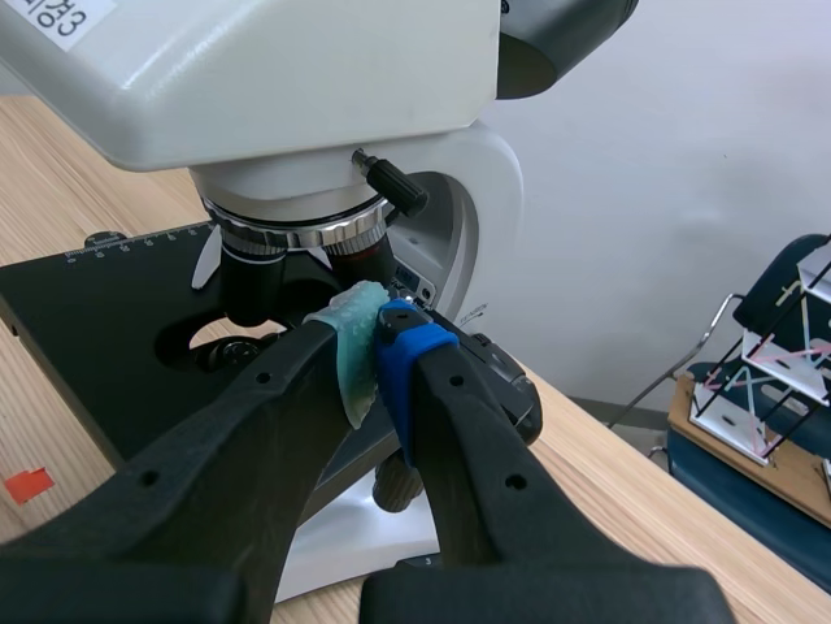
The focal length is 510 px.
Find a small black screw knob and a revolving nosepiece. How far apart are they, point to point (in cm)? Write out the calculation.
Small black screw knob: at (388, 181), depth ≈ 13.6 cm
Revolving nosepiece: at (294, 224), depth ≈ 15.7 cm
Offset across the image ≈ 3.2 cm
Depth offset = 15.7 − 13.6 = 2.1 cm
Total distance = √(offset across the image² + depth offset²) = √(3.2² + 2.1²) = 3.8 cm
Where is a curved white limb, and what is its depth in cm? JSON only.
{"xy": [495, 208], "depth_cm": 22.3}
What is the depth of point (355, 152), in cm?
14.0
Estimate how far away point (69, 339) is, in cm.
16.5
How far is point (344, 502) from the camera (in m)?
0.281
